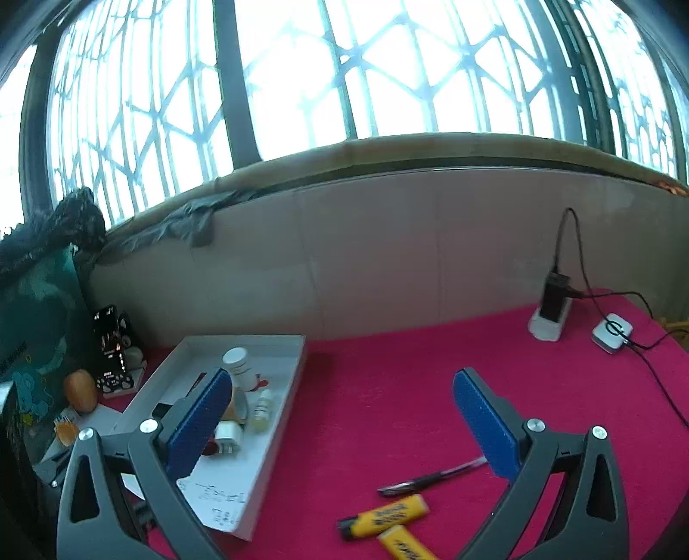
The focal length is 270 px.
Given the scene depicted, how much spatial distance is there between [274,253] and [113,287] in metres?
0.409

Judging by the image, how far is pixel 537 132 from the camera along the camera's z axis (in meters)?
0.456

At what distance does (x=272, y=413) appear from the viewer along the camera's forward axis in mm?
313

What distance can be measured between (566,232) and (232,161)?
653 millimetres

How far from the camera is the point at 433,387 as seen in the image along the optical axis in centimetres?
31.0

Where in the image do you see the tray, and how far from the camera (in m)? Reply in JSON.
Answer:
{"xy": [297, 370], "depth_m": 0.350}

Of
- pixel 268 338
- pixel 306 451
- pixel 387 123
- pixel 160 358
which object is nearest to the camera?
pixel 306 451

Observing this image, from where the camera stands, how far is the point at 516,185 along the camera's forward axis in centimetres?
32.5

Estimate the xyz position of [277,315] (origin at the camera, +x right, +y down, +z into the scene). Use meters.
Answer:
(-0.108, 0.041, 0.434)

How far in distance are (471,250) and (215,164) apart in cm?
57.7

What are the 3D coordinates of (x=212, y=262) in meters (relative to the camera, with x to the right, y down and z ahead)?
(-0.212, -0.048, 0.397)

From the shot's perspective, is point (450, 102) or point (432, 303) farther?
point (450, 102)

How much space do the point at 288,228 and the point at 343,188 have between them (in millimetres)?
97

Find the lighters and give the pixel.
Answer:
(387, 519)

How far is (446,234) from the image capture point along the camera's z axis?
366 mm

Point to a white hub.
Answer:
(611, 331)

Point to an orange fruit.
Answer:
(81, 390)

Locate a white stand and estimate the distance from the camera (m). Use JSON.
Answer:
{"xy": [547, 329], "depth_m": 0.314}

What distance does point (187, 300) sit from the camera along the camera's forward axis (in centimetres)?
43.0

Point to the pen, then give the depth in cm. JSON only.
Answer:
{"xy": [430, 476], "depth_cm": 19.6}

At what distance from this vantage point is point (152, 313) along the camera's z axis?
1.472 ft

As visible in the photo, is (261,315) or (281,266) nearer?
(281,266)

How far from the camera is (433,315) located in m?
0.423
